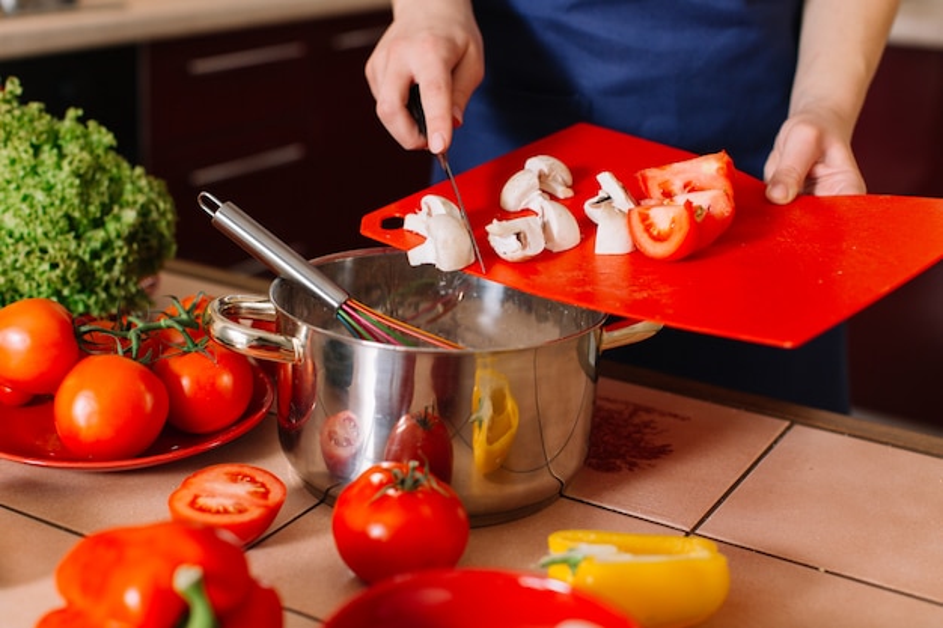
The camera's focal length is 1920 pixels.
In this picture, how far from the camera is the knife at <446, 169>? In m, please.
1.36 meters
Please tell me the depth of the sliced tomato at <229, 499> as seen from the camera. In m, please.
1.18 meters
Give the 3D distance separating the knife at <446, 169> and the stainless steel pot at <439, 380>. In m, please.
0.25 meters
